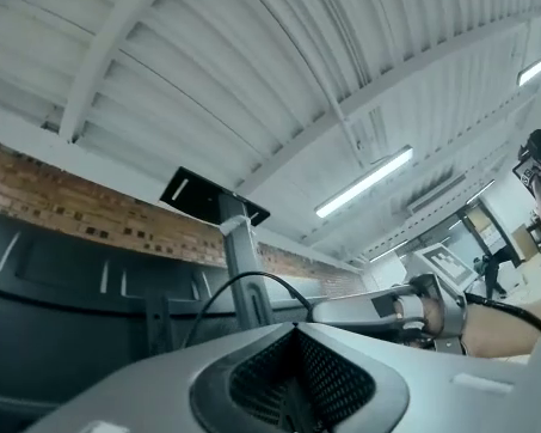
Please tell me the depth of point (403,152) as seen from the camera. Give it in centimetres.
Its depth is about 140.4 centimetres.
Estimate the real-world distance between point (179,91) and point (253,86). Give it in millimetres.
About 541 millimetres, straight-line.
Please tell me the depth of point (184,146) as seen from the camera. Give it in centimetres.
Roughly 147.5 centimetres from the viewpoint.
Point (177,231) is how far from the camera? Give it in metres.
It's about 1.180 metres away.
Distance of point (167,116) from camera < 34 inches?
No.
